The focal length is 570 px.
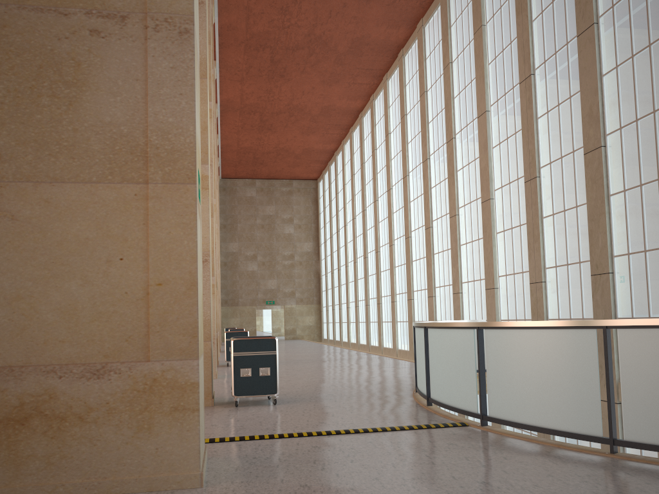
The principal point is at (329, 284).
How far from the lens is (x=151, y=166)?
21.9 feet

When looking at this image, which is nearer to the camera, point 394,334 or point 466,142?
point 466,142

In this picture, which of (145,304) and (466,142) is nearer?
(145,304)

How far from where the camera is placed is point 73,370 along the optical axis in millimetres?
6360

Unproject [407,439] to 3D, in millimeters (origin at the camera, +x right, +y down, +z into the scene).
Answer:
(1200, 2395, 8813)

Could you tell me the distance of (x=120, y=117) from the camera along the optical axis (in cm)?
667

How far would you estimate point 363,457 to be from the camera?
7.70 m

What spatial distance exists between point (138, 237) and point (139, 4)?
2.80m

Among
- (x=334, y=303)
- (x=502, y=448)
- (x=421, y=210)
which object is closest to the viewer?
(x=502, y=448)

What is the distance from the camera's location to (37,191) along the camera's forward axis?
6447 millimetres

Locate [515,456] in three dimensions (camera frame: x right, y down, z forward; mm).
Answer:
(2455, 2276, 7531)

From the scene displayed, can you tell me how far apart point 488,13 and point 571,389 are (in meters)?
19.2

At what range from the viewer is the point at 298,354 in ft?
107

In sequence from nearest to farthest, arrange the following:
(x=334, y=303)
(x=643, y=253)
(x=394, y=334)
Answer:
(x=643, y=253) → (x=394, y=334) → (x=334, y=303)

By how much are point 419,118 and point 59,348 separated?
2698 centimetres

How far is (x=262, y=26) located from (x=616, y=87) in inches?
791

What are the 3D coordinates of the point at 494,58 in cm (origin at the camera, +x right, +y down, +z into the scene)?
(636, -869, 2194)

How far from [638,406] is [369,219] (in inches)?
1354

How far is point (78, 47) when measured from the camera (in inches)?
261

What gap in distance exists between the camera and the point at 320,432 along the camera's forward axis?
30.6ft

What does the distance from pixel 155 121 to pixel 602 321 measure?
621cm

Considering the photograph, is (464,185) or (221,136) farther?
(221,136)

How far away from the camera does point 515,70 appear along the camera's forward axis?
67.2 feet
